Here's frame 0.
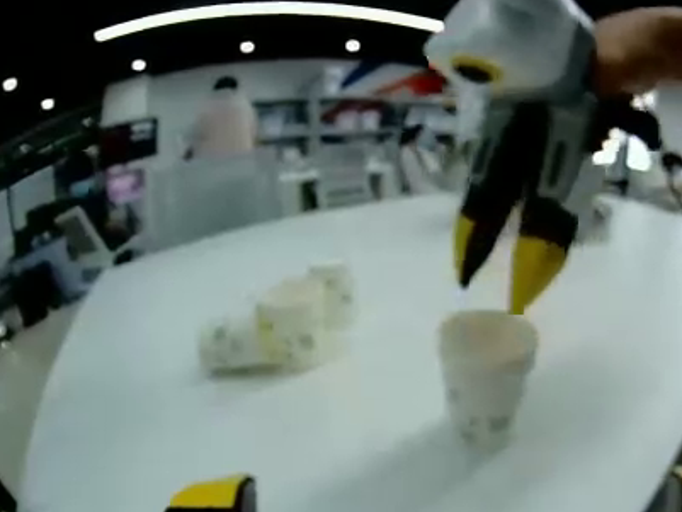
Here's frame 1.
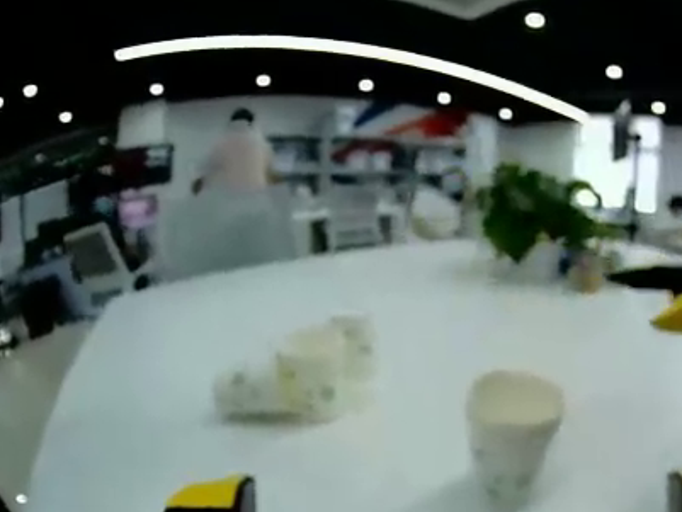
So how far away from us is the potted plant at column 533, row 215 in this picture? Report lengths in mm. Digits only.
751
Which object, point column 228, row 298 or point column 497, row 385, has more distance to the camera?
point column 228, row 298
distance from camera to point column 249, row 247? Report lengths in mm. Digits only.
1207
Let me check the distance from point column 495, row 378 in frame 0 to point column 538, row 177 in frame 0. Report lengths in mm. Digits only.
128
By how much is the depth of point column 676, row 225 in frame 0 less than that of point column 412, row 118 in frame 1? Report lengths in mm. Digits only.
4930
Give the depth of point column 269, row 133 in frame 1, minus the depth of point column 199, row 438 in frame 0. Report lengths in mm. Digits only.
4921
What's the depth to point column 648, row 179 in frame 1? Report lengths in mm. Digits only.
3988
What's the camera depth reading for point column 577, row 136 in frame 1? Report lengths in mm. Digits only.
5072
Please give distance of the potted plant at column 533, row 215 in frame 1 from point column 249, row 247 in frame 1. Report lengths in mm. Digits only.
878
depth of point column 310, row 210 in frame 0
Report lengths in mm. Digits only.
3096
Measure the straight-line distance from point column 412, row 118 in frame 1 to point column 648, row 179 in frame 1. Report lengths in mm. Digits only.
4034
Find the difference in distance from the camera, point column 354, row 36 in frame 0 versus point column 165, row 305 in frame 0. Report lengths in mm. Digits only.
4544
